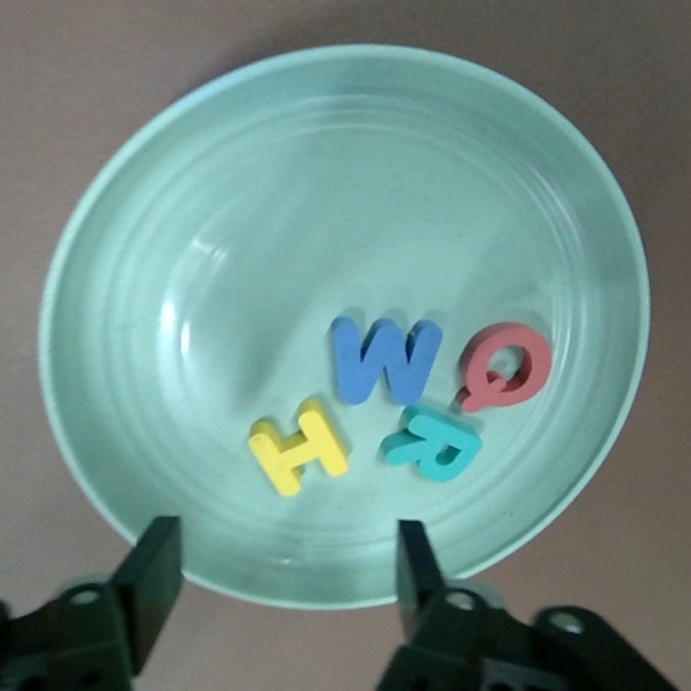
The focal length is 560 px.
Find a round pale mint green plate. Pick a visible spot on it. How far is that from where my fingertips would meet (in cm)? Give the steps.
Where the fingertips would meet: pixel (289, 562), depth: about 16.4 cm
Round pale mint green plate: pixel (369, 183), depth: about 18.0 cm
Forward = object depth - fingertip depth = 18.0 - 16.4 = 1.6 cm
Right of the fingertips: about 2.5 cm
Down from the fingertips: about -11.7 cm
Distance = sqrt(forward^2 + right^2 + down^2) = sqrt(1.6^2 + 2.5^2 + (-11.7)^2) = 12.1 cm
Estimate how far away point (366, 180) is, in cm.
18.0
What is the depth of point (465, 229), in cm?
18.9
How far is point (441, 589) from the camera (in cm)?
12.1
